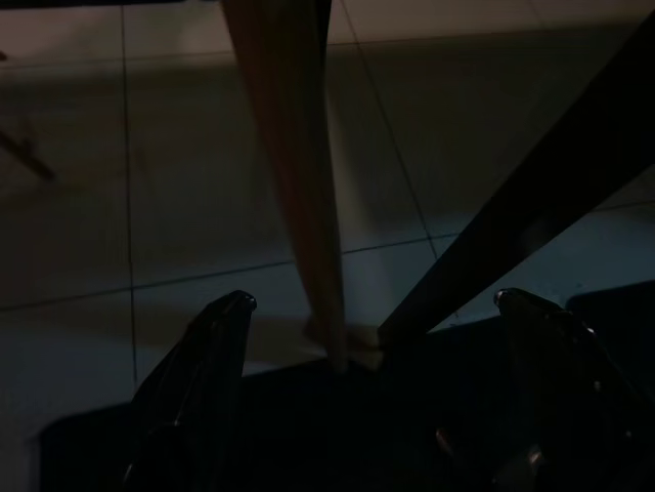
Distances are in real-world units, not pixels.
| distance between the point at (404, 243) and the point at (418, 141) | 26.0 cm. |
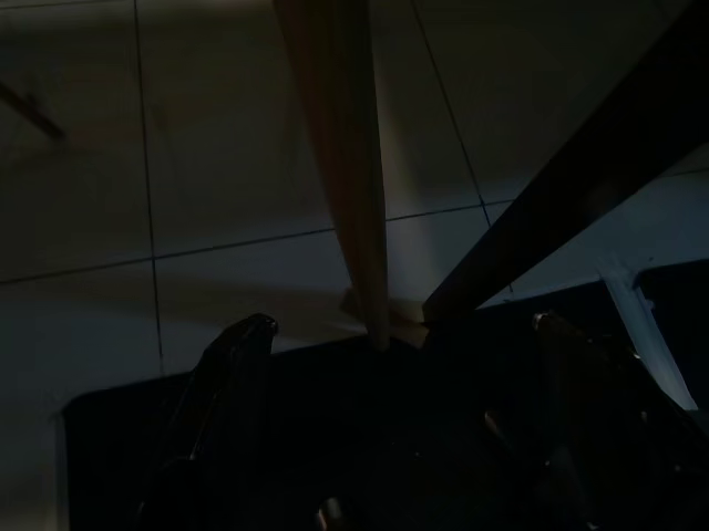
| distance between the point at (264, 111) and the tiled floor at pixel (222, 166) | 13.9 cm. |
